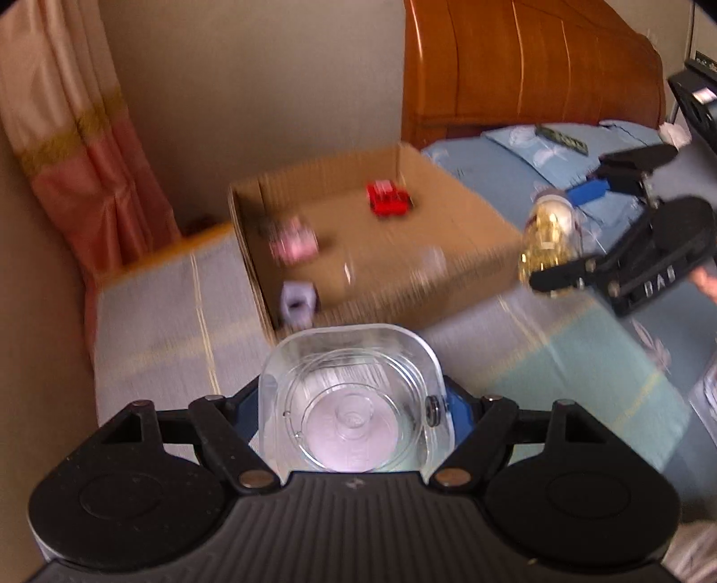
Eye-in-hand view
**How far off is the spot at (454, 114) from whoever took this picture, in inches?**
30.4 in.

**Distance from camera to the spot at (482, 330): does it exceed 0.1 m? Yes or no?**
Yes.

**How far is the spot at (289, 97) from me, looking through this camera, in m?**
0.773 m.

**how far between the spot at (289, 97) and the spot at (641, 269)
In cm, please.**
90.6 cm.

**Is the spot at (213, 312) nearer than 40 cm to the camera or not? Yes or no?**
Yes.

